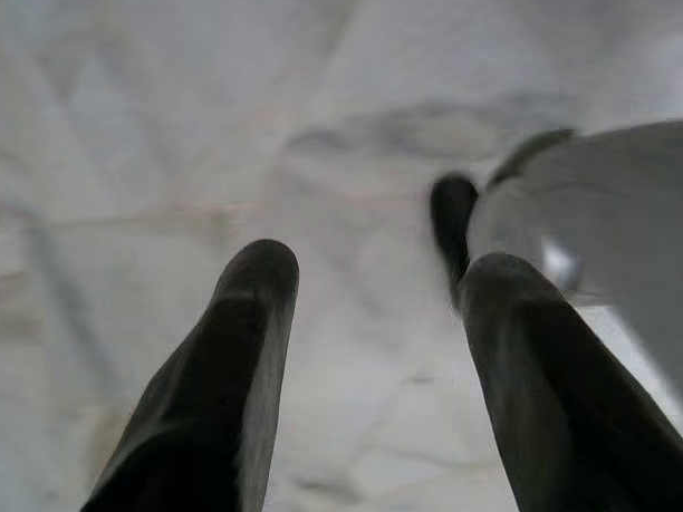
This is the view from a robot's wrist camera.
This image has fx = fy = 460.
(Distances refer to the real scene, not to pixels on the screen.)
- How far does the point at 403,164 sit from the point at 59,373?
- 727 mm
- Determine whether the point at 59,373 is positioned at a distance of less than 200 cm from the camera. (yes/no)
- yes
